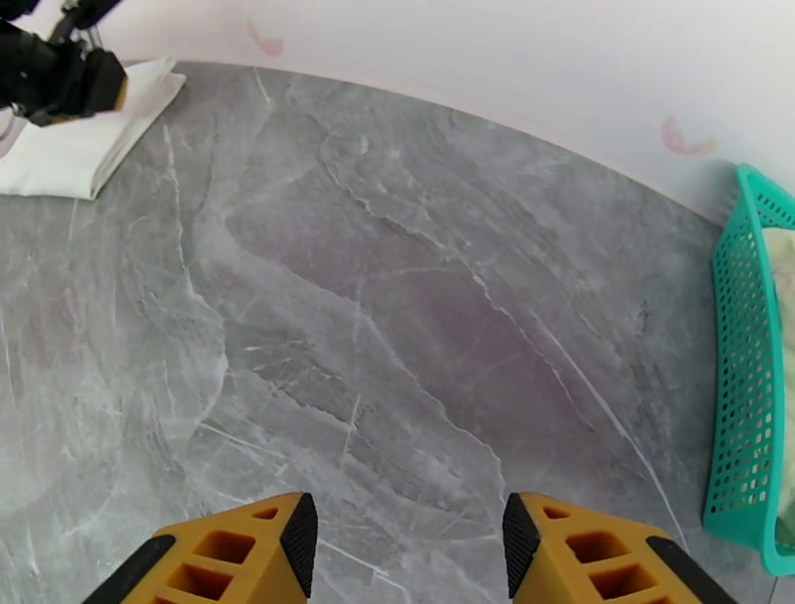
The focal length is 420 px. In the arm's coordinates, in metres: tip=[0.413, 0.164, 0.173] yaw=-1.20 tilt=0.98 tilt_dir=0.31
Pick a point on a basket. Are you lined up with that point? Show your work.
Basket: at (749, 428)
Going straight down, the gripper lands at: (394, 515)
Offset right in the image ≈ 0.244 m
Offset up in the image ≈ 0.021 m
Image right, in the arm's axes = (cos(yaw), sin(yaw)) = (cos(-1.20), sin(-1.20)) = (0.362, -0.932)
Image up, in the arm's axes = (-sin(yaw), cos(yaw)) = (0.932, 0.362)
Move = offset right × image right + offset up × image up = 0.244 × (0.362, -0.932) + 0.021 × (0.932, 0.362) = (0.108, -0.220) m
Target = tip + move = (0.413, 0.164) + (0.108, -0.220) = (0.521, -0.056) m
Distance to move = √(0.108² + (-0.220)²) = 0.245 m
Lined up (within 0.02 m)? 0.245 ≥ 0.02, so no
